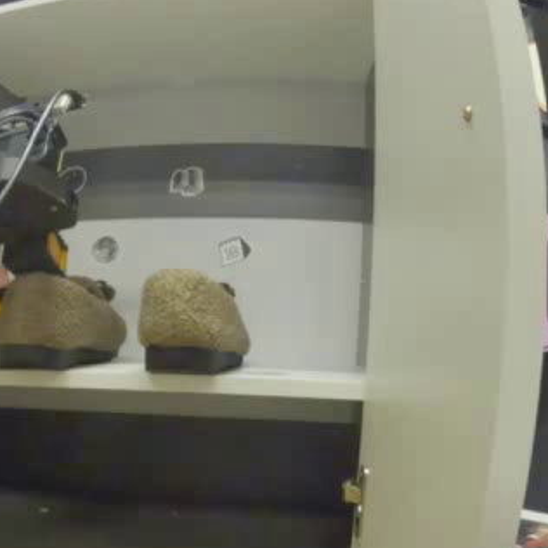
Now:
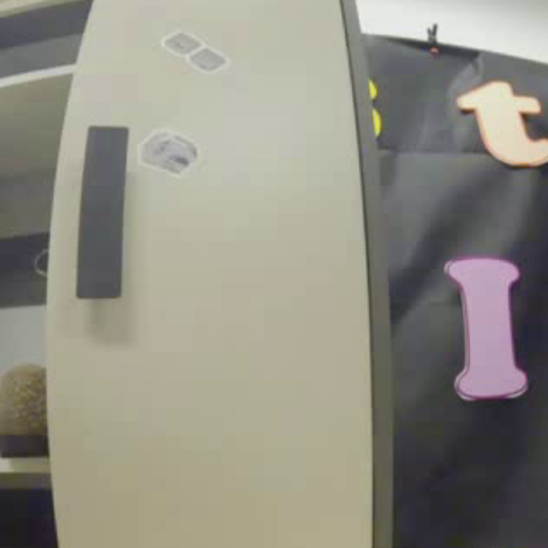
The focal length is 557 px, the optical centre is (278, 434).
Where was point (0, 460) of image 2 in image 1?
[1, 372]
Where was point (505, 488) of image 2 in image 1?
hidden
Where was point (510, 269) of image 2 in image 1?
out of view
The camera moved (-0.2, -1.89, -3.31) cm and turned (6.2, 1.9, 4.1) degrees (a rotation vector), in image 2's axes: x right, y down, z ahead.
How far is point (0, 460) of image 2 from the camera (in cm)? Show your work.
In image 1: (1, 372)
Lens distortion: too large to triangulate
Depth ≈ 44.4 cm
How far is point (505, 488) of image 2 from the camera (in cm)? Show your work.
In image 1: hidden, so can't triangulate
Depth ≈ 100.8 cm
